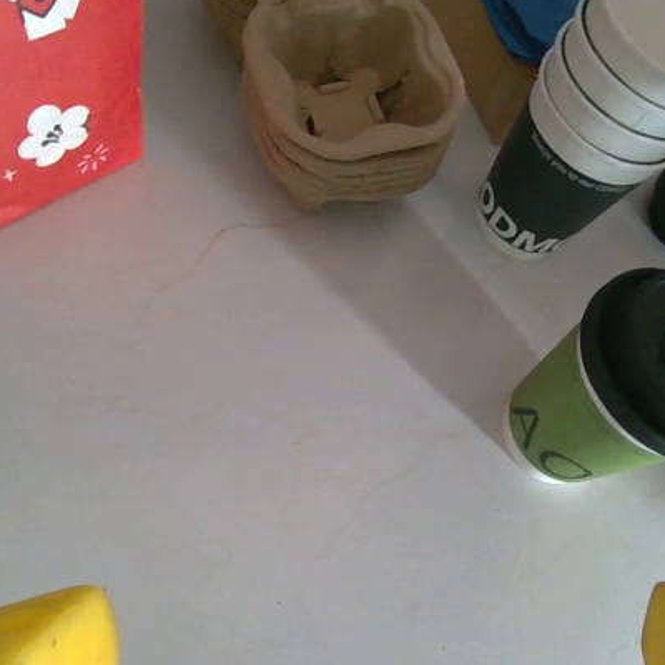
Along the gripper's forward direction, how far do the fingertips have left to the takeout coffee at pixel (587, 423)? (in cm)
17.8 centimeters.
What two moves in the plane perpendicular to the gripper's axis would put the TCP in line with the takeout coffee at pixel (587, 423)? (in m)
0.092 meters to the right, then 0.070 meters down.
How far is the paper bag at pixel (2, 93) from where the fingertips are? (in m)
0.268 meters.
